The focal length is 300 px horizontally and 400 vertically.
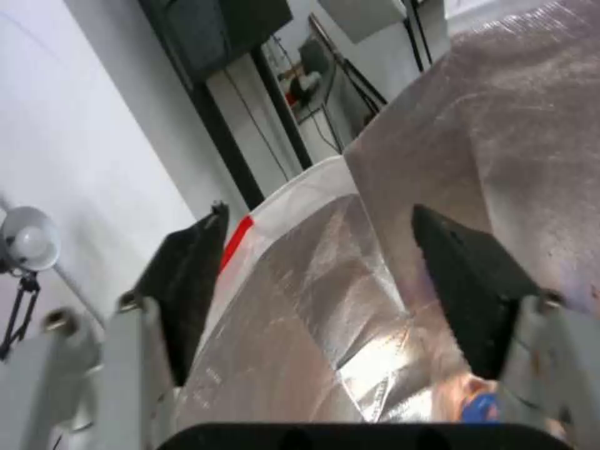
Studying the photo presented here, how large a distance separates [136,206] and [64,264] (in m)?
0.346

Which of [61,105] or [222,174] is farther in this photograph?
[222,174]

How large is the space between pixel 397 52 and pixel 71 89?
235.9 centimetres

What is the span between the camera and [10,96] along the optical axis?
715 millimetres

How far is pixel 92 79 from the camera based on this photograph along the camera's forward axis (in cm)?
67.0

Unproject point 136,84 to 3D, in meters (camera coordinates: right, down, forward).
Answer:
(-0.400, -0.257, 0.730)

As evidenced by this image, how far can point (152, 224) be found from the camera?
2.677 ft

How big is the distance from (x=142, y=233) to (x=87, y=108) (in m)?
0.265

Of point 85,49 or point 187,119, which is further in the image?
point 187,119

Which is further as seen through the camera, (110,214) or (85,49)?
(110,214)

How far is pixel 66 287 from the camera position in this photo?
3.120 feet

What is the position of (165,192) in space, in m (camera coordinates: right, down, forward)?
(-0.346, -0.062, 0.770)

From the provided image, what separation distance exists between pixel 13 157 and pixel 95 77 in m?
0.339

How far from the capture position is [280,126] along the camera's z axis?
51.12 inches

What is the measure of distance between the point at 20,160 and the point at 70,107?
22.7cm

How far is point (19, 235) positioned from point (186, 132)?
0.424 metres

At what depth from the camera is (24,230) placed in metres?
0.714

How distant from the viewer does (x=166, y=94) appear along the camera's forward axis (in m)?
0.806

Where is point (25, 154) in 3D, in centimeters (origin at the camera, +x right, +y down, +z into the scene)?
(-71.4, -13.8, 77.7)

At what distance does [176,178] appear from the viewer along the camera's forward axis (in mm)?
776

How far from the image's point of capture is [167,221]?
0.805 meters
